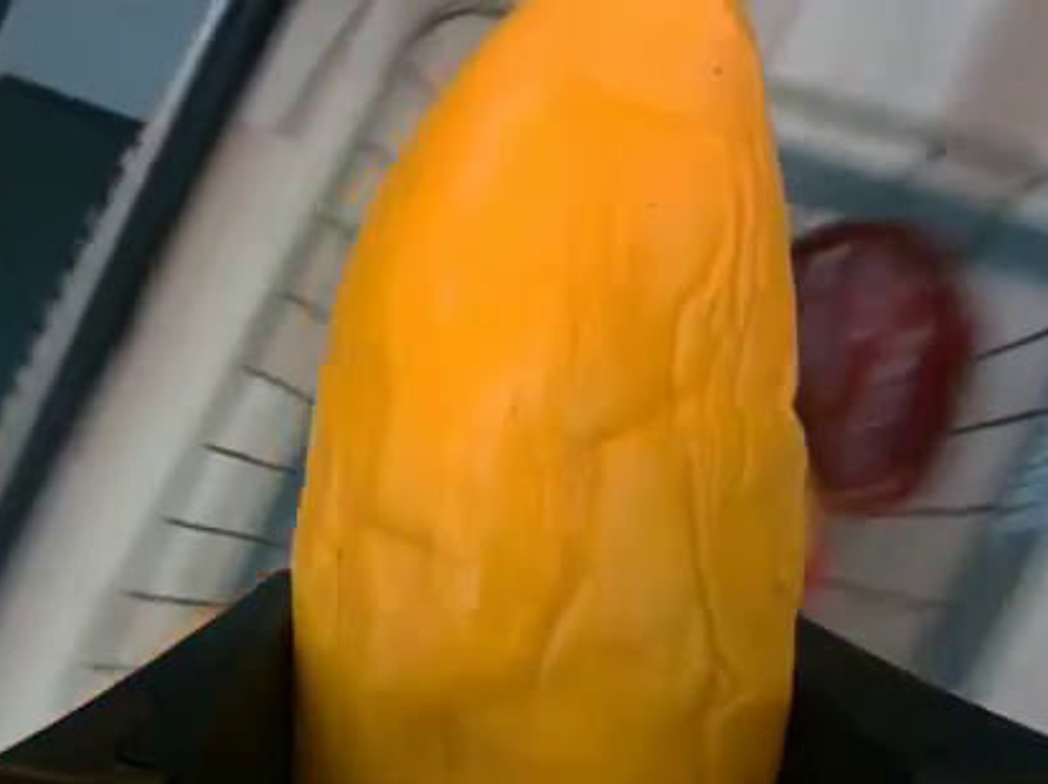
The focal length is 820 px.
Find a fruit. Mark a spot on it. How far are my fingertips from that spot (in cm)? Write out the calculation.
Where the fingertips would meet: at (481, 608), depth ≈ 11.0 cm
Fruit: at (351, 686), depth ≈ 7.6 cm
Forward = object depth - fingertip depth = 7.6 - 11.0 = -3.4 cm
Right of the fingertips ≈ -1.5 cm
Down from the fingertips ≈ 0.1 cm
Straight-line distance = √(forward² + right² + down²) = √((-3.4)² + (-1.5)² + 0.1²) = 3.7 cm
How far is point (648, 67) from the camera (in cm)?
7.2
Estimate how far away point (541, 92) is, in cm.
7.3
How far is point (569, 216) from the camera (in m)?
0.069
